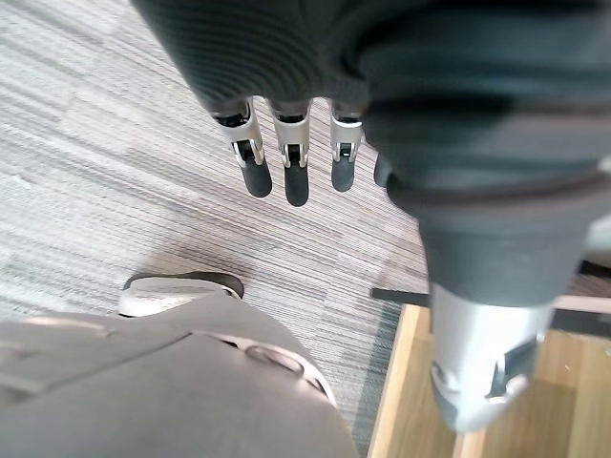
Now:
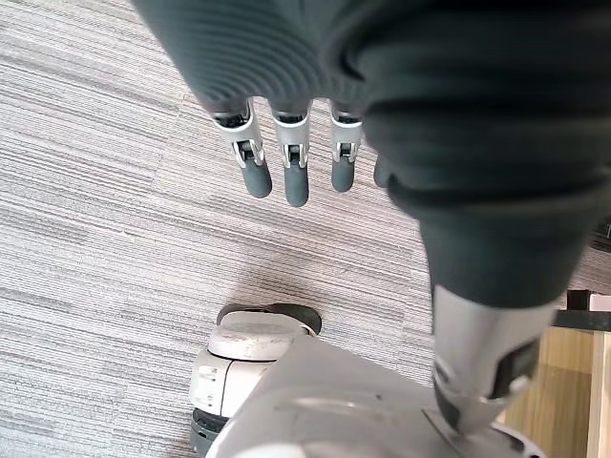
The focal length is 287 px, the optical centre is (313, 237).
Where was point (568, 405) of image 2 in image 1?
hidden
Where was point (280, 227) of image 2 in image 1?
[208, 194]
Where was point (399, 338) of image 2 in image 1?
[319, 316]
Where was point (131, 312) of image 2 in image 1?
[18, 268]
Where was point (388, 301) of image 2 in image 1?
[312, 281]
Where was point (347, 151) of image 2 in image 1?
on the gripper
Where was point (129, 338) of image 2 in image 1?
[14, 297]
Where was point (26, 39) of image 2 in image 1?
out of view
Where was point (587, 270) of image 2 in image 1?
hidden
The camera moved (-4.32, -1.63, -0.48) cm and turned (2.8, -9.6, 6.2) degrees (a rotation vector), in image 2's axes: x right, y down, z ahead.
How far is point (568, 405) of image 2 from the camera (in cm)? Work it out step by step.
Same point in image 1: hidden, so can't triangulate
Depth ≈ 45.9 cm
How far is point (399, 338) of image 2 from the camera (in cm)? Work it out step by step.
Same point in image 1: (319, 316)
Lens distortion: small
With the camera's turn undone = (319, 316) rotated by (-2.8, 9.6, -6.2) degrees = (378, 329)
Shift in x = 378 - 399 = -21 px
Pixels from centre = 378 - 313 = 65 px
Depth = (focal length · move right - pixels from centre · move ahead) / shift = (287 · (-4.32) - 65 · (-0.48)) / (-21) = (-1239.84 - (-31.2)) / (-21) = -1208.64 / (-21) = 57.6 cm
